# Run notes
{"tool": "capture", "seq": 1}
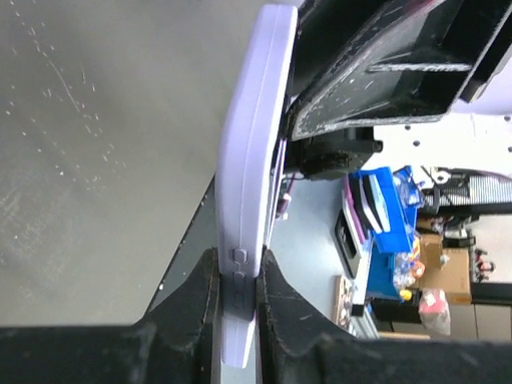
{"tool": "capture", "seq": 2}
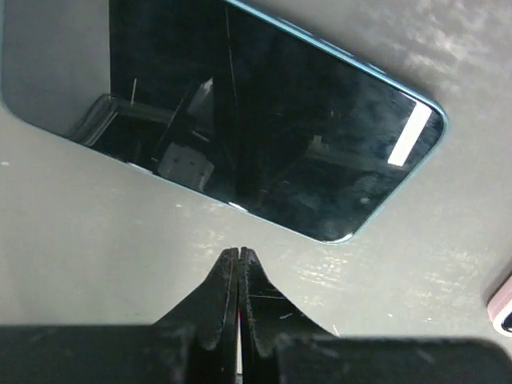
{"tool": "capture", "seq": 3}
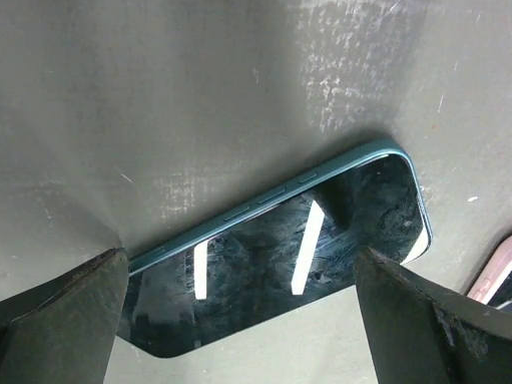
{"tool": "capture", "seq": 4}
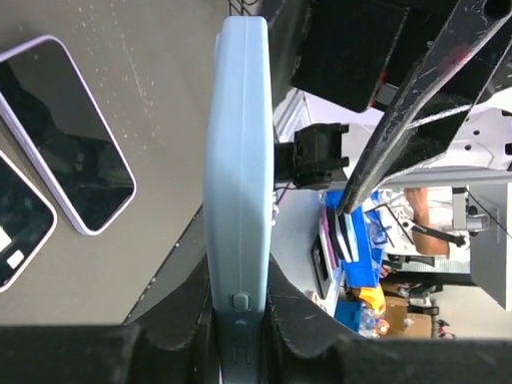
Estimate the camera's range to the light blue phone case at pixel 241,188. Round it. 0.07 metres
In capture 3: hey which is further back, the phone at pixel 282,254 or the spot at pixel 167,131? the phone at pixel 282,254
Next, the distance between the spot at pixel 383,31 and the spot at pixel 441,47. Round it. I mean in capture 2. 0.02 metres
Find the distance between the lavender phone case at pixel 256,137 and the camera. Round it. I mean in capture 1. 0.08 metres
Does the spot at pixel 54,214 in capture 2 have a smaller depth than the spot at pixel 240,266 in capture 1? no
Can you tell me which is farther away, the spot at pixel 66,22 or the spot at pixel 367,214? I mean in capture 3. the spot at pixel 367,214
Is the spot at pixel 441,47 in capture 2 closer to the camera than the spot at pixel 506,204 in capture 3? yes
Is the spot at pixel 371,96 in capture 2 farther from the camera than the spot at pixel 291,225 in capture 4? no
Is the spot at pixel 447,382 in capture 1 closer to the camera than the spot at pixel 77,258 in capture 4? yes
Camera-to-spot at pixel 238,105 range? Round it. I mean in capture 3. 0.12 metres
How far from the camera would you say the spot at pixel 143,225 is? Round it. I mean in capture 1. 0.34 metres
